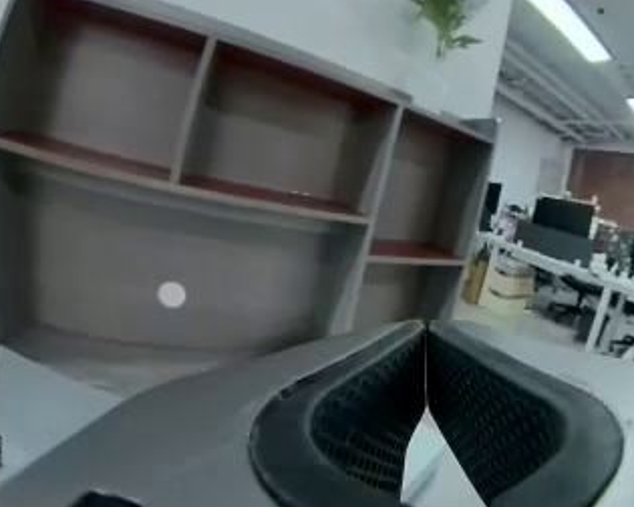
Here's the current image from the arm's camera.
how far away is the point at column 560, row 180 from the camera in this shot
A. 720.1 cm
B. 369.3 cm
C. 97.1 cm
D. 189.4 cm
B.
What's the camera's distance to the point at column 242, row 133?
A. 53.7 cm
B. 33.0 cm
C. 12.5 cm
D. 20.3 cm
A.
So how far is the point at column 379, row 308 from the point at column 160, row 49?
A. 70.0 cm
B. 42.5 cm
A.
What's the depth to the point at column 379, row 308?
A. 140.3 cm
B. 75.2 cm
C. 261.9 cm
B.
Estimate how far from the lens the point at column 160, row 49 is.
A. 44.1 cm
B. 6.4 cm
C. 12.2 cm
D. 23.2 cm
A.
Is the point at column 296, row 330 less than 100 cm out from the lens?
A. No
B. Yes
B.
